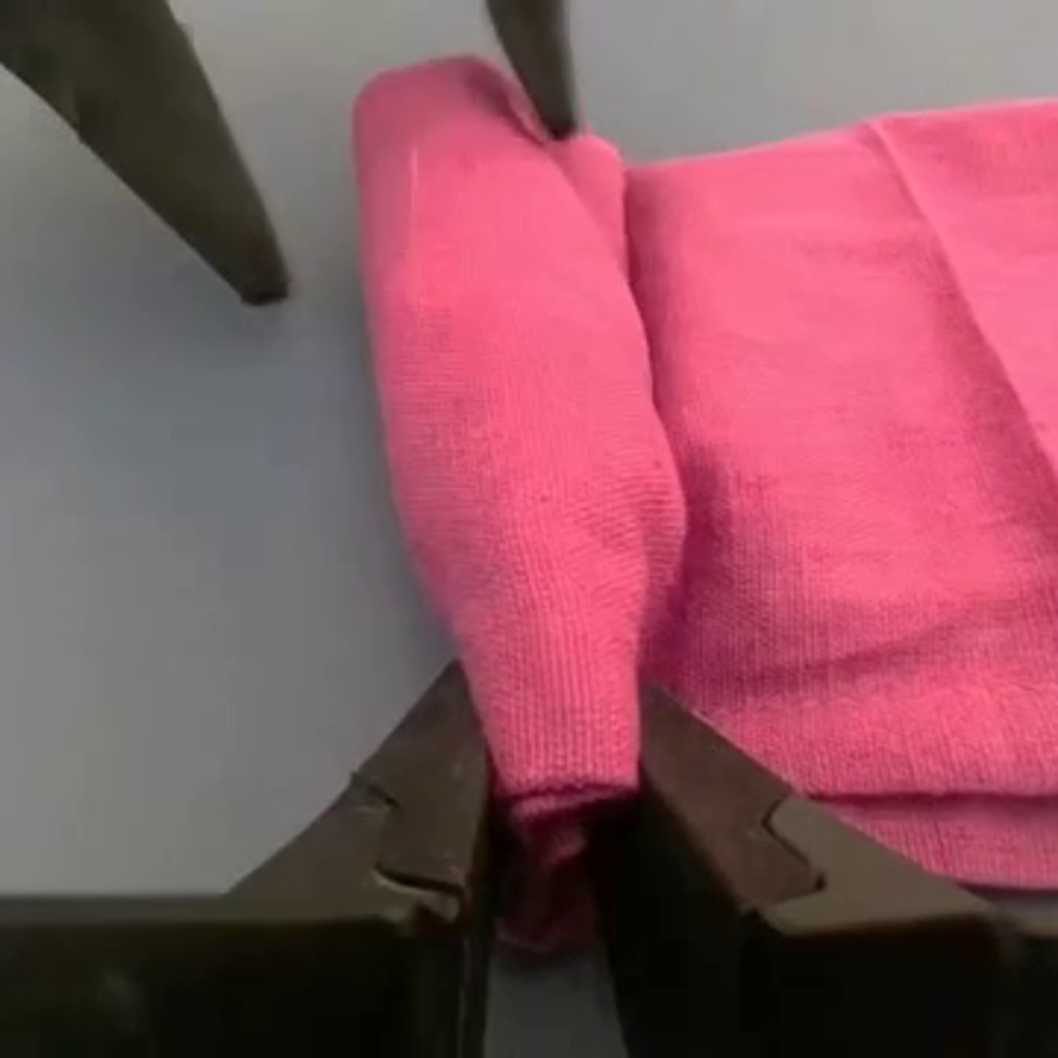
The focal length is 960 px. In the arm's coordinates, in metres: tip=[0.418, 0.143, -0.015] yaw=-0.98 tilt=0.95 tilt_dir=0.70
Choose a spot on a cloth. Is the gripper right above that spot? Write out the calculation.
Cloth: at (886, 401)
Going straight down, the gripper lands at: (548, 694)
Offset right in the picture ≈ 0.044 m
Offset up in the picture ≈ 0.035 m
Picture right, in the arm's axes = (cos(yaw), sin(yaw)) = (cos(-0.98), sin(-0.98)) = (0.557, -0.830)
Picture up, in the arm's axes = (-sin(yaw), cos(yaw)) = (0.830, 0.557)
Move = offset right × picture right + offset up × picture up = 0.044 × (0.557, -0.830) + 0.035 × (0.830, 0.557) = (0.054, -0.017) m
Goal = tip + move = (0.418, 0.143) + (0.054, -0.017) = (0.472, 0.126) m
Distance to move = √(0.054² + (-0.017)²) = 0.057 m
Lined up (within 0.02 m)? 0.057 ≥ 0.02, so no
